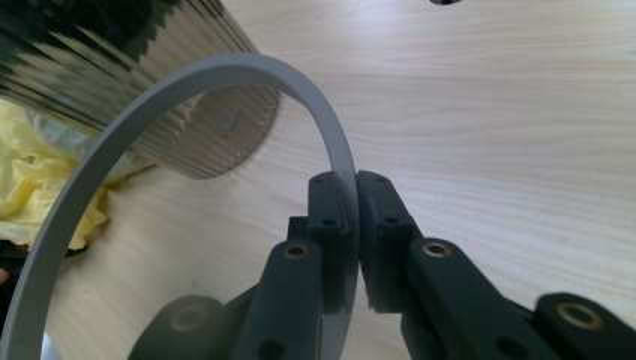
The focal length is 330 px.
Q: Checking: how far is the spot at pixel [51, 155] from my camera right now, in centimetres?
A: I'd say 43.1 centimetres.
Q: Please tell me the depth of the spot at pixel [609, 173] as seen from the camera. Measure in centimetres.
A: Its depth is about 20.0 centimetres.
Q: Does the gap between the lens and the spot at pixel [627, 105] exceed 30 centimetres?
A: nope
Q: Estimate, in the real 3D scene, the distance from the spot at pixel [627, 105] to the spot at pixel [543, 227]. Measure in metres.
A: Somewhere around 0.097 metres.
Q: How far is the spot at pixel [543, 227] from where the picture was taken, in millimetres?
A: The spot at pixel [543, 227] sits about 205 millimetres away.
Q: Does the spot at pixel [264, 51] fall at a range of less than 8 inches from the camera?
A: nope
